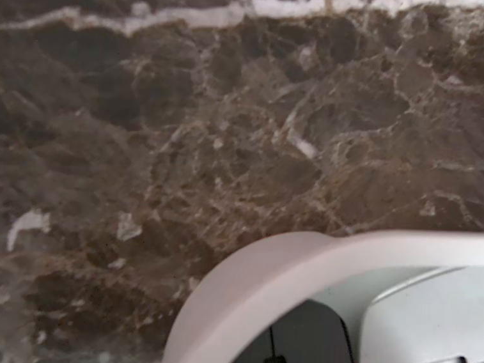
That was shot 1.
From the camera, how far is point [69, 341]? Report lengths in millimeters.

~129mm.

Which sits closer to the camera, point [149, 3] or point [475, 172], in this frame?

Point [149, 3].

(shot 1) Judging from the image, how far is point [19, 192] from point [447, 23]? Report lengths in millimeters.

~143mm.

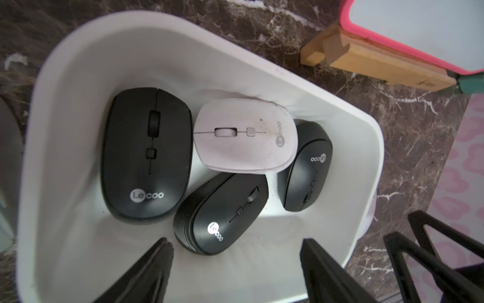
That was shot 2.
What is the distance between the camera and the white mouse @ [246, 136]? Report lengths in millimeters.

~134mm.

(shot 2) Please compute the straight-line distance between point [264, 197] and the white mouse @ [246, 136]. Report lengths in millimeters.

~68mm.

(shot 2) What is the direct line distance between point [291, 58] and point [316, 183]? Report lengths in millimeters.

~126mm.

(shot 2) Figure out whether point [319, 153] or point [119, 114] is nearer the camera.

Point [119, 114].

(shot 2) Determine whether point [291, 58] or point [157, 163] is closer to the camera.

Point [157, 163].

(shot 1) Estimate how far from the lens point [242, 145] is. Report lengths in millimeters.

~135mm.

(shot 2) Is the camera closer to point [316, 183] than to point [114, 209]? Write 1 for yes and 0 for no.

0

